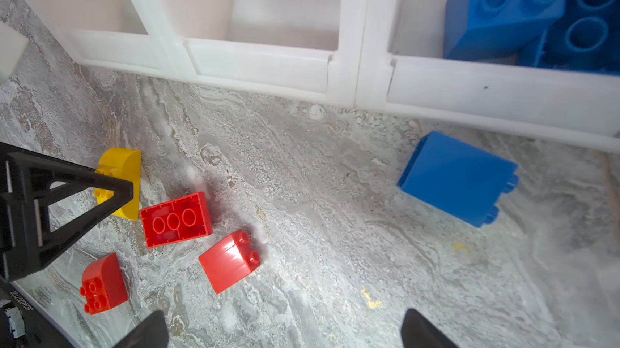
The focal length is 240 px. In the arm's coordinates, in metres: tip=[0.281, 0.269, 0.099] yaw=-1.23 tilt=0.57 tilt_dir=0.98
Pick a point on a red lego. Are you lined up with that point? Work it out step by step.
Red lego: pixel (230, 260)
Where the gripper would land: (323, 257)
Offset right in the image ≈ -0.067 m
Offset up in the image ≈ -0.005 m
Image right, in the arm's axes = (cos(yaw), sin(yaw)) = (cos(-1.23), sin(-1.23)) = (0.334, -0.942)
Image up, in the arm's axes = (-sin(yaw), cos(yaw)) = (0.942, 0.334)
Move = offset right × image right + offset up × image up = -0.067 × (0.334, -0.942) + (-0.005) × (0.942, 0.334) = (-0.027, 0.061) m
New position = tip + move = (0.281, 0.269) + (-0.027, 0.061) = (0.254, 0.330) m
Distance to move = √((-0.027)² + 0.061²) = 0.067 m
Lined up (within 0.02 m)? 0.067 ≥ 0.02, so no
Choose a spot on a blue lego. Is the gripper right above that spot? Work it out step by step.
Blue lego: pixel (455, 176)
Where the gripper would land: (323, 257)
Offset right in the image ≈ 0.070 m
Offset up in the image ≈ 0.054 m
Image right, in the arm's axes = (cos(yaw), sin(yaw)) = (cos(-1.23), sin(-1.23)) = (0.334, -0.942)
Image up, in the arm's axes = (-sin(yaw), cos(yaw)) = (0.942, 0.334)
Move = offset right × image right + offset up × image up = 0.070 × (0.334, -0.942) + 0.054 × (0.942, 0.334) = (0.074, -0.048) m
New position = tip + move = (0.281, 0.269) + (0.074, -0.048) = (0.355, 0.221) m
Distance to move = √(0.074² + (-0.048)²) = 0.088 m
Lined up (within 0.02 m)? 0.088 ≥ 0.02, so no
